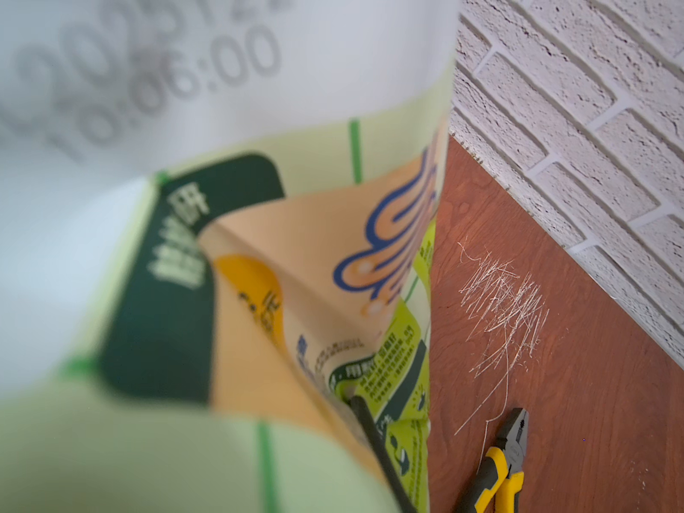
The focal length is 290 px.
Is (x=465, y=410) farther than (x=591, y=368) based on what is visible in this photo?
No

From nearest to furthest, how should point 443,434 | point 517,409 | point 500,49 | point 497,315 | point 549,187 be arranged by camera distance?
point 443,434
point 517,409
point 497,315
point 500,49
point 549,187

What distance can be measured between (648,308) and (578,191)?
0.687ft

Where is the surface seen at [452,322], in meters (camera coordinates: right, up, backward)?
(0.129, -0.072, -0.344)

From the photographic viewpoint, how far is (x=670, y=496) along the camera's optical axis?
36.0 centimetres

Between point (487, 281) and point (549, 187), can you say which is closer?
point (487, 281)

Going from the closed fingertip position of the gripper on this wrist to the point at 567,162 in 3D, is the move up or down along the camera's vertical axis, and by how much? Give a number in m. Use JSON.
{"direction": "up", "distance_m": 0.184}

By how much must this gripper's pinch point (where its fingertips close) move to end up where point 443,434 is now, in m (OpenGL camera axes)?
(0.101, -0.111, -0.189)

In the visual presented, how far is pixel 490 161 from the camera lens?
522 millimetres

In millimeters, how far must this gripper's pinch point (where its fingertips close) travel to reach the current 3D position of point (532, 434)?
334

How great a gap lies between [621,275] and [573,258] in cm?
7.1

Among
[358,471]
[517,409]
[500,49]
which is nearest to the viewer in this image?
[358,471]

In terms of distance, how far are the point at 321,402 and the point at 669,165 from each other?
1.803 ft

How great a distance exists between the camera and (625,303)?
0.493 meters

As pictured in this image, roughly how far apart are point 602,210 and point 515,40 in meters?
0.272

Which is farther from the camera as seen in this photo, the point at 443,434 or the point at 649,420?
the point at 649,420

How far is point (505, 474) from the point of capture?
0.278 m

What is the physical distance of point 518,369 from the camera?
13.85 inches

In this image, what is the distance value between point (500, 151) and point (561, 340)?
294 mm

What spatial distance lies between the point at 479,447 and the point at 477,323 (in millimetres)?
123

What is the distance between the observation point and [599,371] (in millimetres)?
405

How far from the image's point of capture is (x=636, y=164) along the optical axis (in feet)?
1.327

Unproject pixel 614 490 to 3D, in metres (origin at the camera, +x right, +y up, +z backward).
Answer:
(0.300, -0.240, -0.333)

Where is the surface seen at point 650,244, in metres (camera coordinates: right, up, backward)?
(0.452, 0.017, -0.437)

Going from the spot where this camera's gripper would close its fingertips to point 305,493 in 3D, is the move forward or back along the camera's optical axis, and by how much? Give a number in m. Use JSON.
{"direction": "back", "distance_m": 0.039}

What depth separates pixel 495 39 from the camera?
43.3cm

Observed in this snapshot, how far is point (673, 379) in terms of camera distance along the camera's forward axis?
1.505 feet
